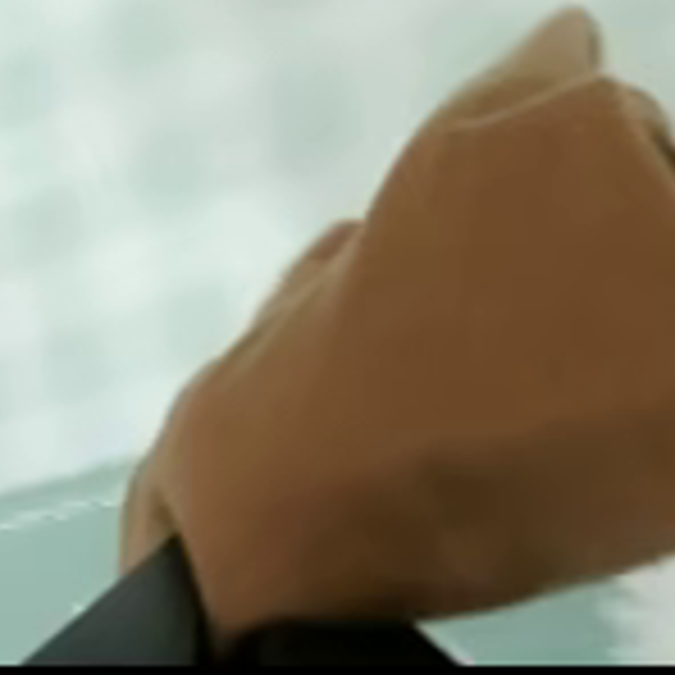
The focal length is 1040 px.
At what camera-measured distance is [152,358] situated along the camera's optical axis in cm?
55.5

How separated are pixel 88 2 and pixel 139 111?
6.7 cm

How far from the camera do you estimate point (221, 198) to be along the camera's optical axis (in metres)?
0.531

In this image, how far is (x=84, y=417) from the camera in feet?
1.884

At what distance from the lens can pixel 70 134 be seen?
0.561 m

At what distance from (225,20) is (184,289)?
0.138 metres

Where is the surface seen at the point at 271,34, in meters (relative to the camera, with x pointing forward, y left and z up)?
(0.514, 0.033, 0.149)

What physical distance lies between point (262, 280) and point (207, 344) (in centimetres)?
4.6

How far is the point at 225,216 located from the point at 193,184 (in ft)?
0.082

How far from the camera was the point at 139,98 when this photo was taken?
21.38 inches

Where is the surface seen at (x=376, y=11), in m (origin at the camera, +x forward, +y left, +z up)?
(0.494, -0.018, 0.153)

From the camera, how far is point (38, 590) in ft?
1.967

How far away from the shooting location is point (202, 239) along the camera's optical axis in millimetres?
537

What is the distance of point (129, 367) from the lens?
0.560 meters

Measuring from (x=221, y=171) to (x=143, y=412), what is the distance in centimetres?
13.7

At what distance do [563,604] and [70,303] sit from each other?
0.978ft

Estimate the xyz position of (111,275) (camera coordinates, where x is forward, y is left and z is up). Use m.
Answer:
(0.559, 0.122, 0.034)

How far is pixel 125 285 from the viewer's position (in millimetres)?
556
